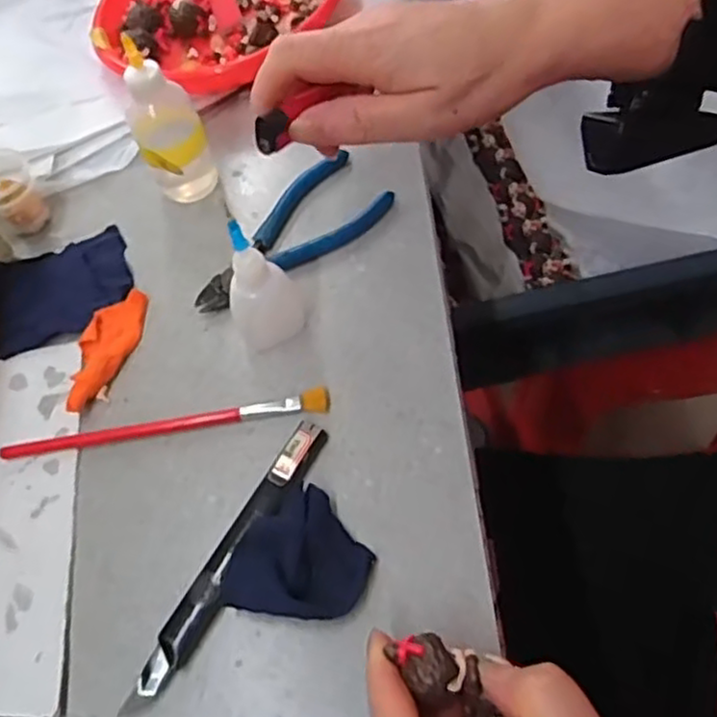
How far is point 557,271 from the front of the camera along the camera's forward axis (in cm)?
63.8

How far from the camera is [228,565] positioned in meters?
0.314

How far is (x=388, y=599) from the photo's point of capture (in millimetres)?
311

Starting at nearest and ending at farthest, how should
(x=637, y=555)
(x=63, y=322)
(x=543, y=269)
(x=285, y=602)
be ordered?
1. (x=285, y=602)
2. (x=63, y=322)
3. (x=637, y=555)
4. (x=543, y=269)

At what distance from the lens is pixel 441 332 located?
0.373 m

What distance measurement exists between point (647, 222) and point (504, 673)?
1.428 ft

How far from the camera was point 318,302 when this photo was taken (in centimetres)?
38.9

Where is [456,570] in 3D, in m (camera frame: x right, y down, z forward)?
(0.043, 0.093, 0.317)

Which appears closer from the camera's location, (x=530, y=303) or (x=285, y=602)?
(x=285, y=602)

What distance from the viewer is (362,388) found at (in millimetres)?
361

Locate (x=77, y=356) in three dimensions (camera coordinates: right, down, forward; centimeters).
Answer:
(-15.3, -0.1, 38.6)

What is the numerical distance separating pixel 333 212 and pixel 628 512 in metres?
0.358

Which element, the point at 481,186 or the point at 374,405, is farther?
the point at 481,186

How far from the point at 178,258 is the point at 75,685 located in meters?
0.229

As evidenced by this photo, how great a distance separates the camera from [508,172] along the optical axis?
69.8 centimetres

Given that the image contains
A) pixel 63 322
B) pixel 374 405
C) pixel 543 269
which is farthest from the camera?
pixel 543 269

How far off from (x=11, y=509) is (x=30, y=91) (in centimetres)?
30.9

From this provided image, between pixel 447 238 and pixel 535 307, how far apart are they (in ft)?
0.554

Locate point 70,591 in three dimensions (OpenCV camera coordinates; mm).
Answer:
(-131, 106, 326)

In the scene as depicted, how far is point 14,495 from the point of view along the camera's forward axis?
1.148ft

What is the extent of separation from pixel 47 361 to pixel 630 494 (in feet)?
1.483

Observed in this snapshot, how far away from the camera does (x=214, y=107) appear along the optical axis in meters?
0.467
